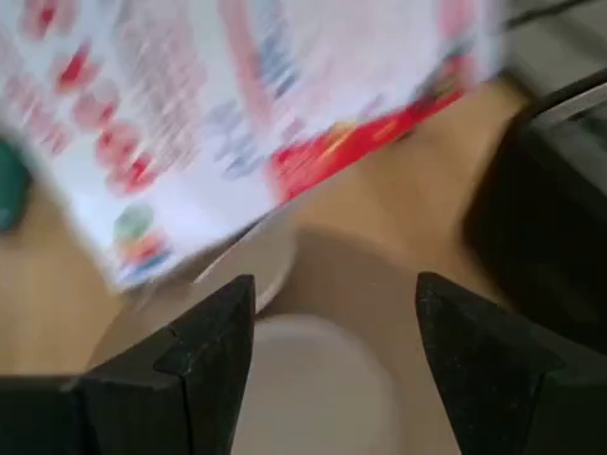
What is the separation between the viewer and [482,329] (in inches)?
2.95

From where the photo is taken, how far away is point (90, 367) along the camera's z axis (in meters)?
0.420

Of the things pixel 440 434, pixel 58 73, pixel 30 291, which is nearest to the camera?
pixel 58 73

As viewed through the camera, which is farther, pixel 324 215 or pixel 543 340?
pixel 324 215

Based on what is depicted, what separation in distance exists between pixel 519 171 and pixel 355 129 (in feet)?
0.441

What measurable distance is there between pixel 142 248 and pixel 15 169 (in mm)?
463

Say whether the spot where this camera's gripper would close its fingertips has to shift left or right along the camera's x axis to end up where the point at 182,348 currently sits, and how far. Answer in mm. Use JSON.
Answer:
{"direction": "left", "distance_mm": 27}

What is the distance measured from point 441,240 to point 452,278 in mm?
45

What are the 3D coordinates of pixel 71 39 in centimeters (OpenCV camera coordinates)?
(-9.4, -7.6, 16.4)

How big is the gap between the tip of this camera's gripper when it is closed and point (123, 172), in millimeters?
134

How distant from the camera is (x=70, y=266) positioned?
492 mm

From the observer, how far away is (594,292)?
0.281 meters

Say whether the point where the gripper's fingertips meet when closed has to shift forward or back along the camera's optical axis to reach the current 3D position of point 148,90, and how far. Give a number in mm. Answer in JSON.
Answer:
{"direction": "forward", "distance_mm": 77}

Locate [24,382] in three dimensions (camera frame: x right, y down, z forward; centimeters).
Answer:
(-2.4, 1.4, 3.5)

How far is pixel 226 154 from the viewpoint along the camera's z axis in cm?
21.8

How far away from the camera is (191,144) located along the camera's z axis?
206mm

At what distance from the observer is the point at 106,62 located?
0.569 feet

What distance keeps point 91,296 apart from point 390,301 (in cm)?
33.3

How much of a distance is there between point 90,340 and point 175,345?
1.432 feet

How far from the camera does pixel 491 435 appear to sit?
0.243 feet

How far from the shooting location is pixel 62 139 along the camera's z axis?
17.7 cm

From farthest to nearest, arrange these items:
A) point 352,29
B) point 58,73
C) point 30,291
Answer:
point 30,291 > point 352,29 > point 58,73

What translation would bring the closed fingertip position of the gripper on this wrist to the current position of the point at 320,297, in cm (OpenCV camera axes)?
(0.9, 5.4, 31.8)

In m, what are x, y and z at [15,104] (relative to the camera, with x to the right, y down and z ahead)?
(-0.118, -0.050, 0.165)

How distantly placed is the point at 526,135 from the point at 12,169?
1.979 feet

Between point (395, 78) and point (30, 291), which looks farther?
point (30, 291)
